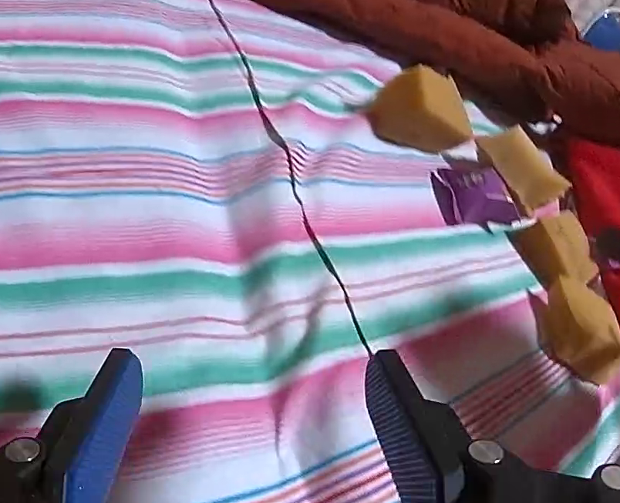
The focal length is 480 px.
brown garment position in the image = (456, 18)
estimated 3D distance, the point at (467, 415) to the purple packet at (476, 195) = 175 mm
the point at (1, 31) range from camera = 246 mm
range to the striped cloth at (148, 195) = 226 mm
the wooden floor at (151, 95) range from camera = No wooden floor in view
